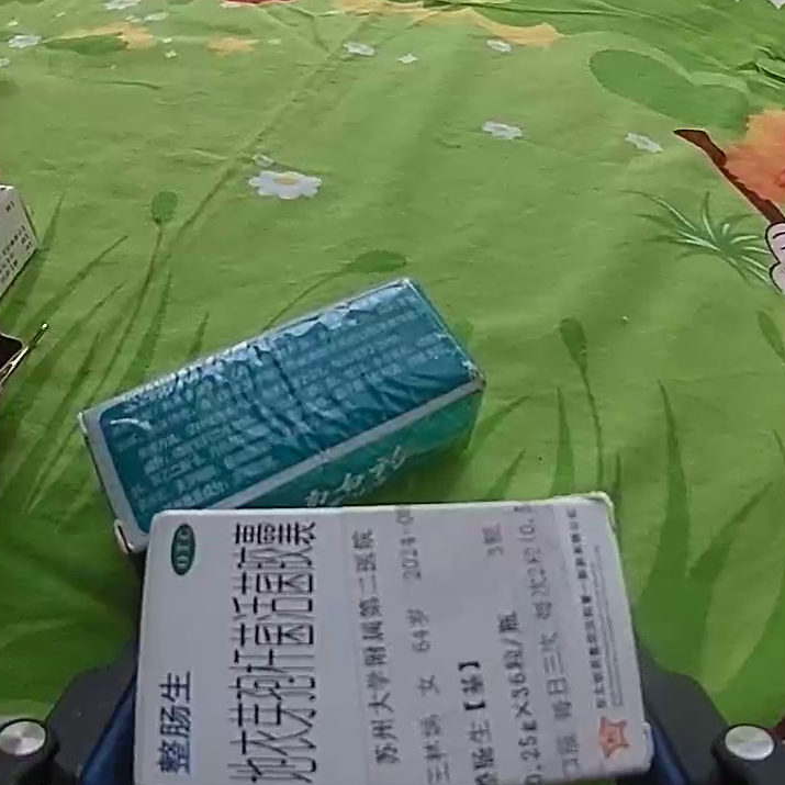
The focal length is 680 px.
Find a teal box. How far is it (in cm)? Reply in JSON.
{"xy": [286, 403], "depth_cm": 11.5}
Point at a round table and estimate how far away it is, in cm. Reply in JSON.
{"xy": [489, 238], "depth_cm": 17.8}
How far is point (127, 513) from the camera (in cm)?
10.4
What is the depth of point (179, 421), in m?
0.11
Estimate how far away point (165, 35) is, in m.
0.25
